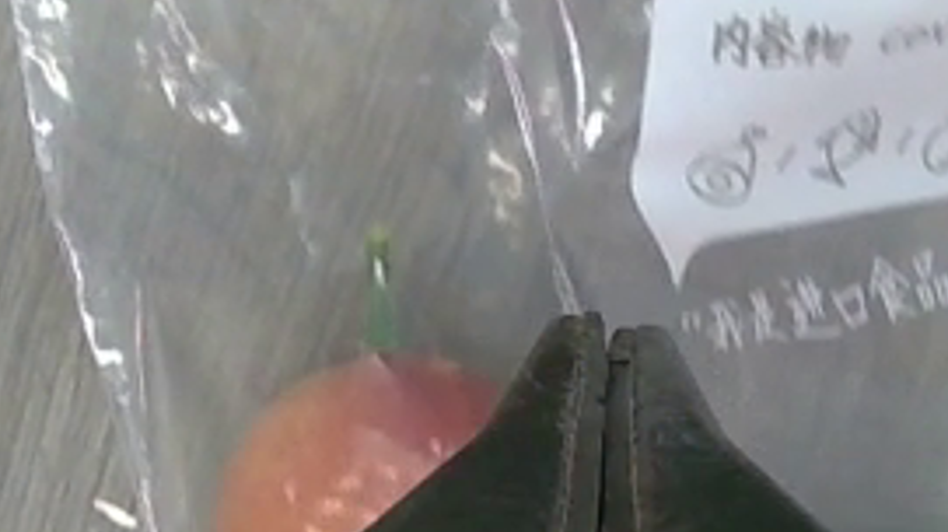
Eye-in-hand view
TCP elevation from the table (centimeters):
10.1
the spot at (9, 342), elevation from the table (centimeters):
0.0
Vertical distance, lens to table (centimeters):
24.6
